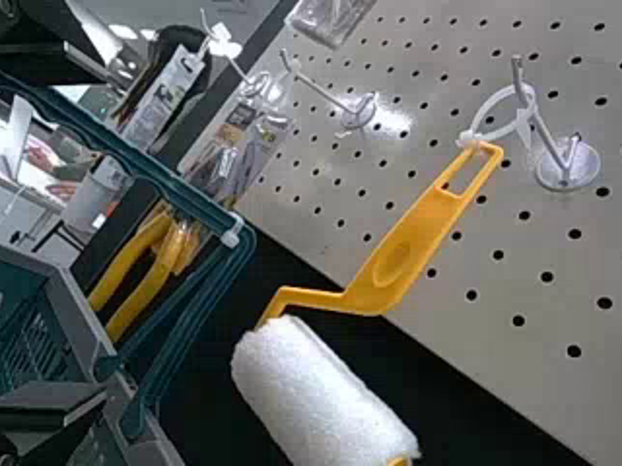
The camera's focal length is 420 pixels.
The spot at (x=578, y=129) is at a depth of 259 mm.
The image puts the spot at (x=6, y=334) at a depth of 314 mm.
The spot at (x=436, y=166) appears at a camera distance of 305 mm.
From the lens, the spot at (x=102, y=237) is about 563 mm away.
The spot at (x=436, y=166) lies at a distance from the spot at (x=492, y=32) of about 127 mm.
